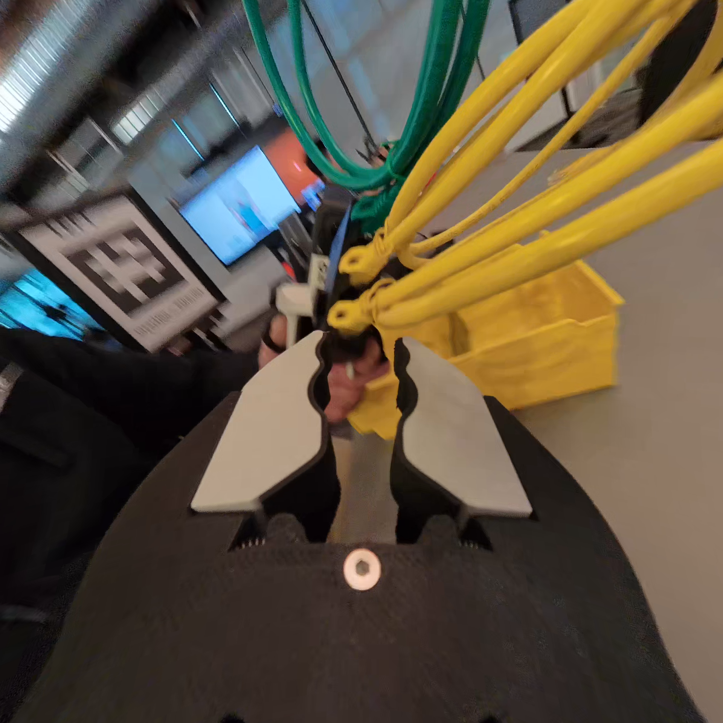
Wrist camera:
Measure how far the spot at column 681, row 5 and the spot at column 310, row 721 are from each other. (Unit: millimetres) 139 mm
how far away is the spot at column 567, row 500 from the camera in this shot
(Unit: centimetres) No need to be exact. 6 cm
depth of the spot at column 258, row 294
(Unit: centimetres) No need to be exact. 428 cm
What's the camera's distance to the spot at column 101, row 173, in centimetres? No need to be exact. 387 cm
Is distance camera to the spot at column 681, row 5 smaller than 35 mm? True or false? false
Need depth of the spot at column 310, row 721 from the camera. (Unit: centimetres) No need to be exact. 4 cm
